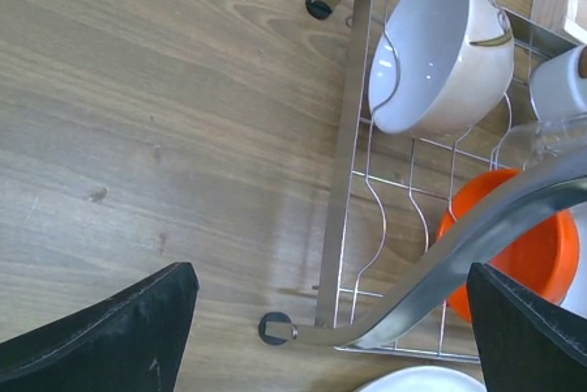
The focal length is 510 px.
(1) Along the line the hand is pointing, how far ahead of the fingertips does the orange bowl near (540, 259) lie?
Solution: 10.9 cm in the pointing direction.
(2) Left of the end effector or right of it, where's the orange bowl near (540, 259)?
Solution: Easy: right.
